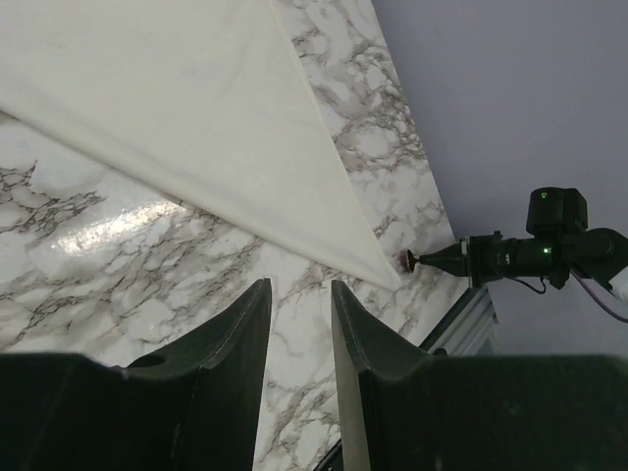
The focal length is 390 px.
Q1. distance from camera to the cream-white napkin at (186, 108) in centimeters?
A1. 41.1

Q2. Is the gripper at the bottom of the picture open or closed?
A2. Open, with a gap between the fingers.

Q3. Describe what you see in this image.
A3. A plain cream cloth lies across a white surface with grey marble veining, and a bright patch of light reflects off the surface. Two dark gripper fingers come in from the bottom edge. On the right, a dark robotic arm or tool reaches in toward a corner of the cloth, with a plain grey area behind it.

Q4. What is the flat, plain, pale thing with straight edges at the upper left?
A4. It looks like a cream-white cloth or sheet laid flat.

